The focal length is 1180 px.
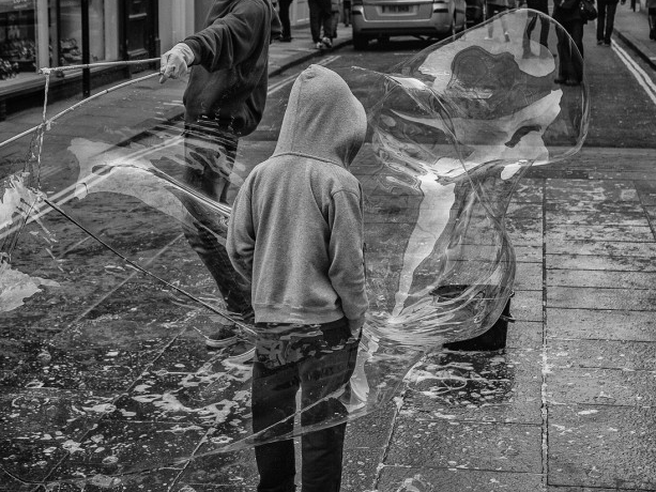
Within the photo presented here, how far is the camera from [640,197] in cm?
937

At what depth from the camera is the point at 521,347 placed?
5.73m

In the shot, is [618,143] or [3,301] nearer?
[3,301]

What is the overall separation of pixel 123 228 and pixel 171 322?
3.35 ft

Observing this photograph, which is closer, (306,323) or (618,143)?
(306,323)

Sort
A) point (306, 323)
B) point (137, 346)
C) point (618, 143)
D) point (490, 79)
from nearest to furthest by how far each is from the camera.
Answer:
point (306, 323) < point (137, 346) < point (490, 79) < point (618, 143)

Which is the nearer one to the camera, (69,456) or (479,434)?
(69,456)

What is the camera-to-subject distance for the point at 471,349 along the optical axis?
559cm

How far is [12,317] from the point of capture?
361cm

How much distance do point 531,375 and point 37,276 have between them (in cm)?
252

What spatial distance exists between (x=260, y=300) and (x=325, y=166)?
44 cm

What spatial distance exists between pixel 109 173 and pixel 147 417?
0.79 meters

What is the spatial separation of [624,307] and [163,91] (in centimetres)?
303

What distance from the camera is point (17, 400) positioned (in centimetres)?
375

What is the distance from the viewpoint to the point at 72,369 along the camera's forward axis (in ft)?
12.8

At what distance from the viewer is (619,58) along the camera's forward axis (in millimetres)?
22059

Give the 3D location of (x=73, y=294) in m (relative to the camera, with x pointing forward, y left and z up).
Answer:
(3.65, 0.77, -0.15)

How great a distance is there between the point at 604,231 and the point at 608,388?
126 inches

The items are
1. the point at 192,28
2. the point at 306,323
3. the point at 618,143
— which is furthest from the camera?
the point at 192,28

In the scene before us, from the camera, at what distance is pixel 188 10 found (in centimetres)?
2215

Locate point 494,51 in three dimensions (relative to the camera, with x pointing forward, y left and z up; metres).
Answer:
(6.15, -0.88, 1.02)

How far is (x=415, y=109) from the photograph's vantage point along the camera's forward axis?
5.03 m

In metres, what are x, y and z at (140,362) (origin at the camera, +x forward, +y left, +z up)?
(4.08, 0.63, -0.39)
